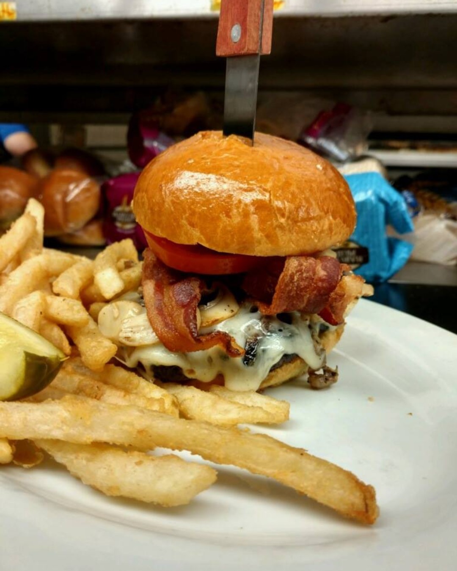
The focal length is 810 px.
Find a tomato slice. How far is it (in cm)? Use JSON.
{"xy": [199, 257], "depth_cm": 41.3}
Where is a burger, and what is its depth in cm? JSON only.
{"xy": [238, 266], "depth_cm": 41.9}
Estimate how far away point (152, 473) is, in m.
0.323
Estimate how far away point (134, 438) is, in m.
0.333
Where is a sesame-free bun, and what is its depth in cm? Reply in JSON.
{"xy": [244, 196], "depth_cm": 39.9}
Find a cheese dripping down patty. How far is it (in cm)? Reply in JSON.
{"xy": [215, 359], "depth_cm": 41.5}
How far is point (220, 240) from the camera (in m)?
0.399
